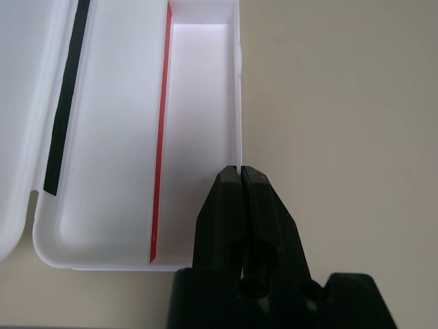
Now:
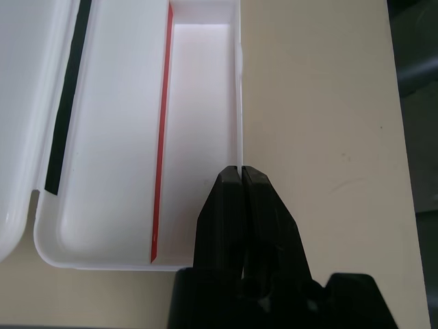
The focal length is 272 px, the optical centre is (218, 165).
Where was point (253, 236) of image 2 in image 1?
on the gripper
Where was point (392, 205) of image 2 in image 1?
out of view
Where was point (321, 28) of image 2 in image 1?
out of view
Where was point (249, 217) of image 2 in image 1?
on the gripper
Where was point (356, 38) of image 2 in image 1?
out of view
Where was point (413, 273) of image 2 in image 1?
out of view
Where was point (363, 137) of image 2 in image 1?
out of view
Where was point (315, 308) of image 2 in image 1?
on the gripper
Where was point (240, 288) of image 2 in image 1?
on the gripper
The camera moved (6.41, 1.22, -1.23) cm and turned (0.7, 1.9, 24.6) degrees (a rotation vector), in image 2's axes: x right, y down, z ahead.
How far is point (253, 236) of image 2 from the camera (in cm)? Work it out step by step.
Match in image 1: it moves with the camera, so can't triangulate
Depth by eye ≈ 7.9 cm
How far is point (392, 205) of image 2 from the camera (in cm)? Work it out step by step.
Match in image 1: out of view, so can't triangulate
Depth by eye ≈ 12.4 cm
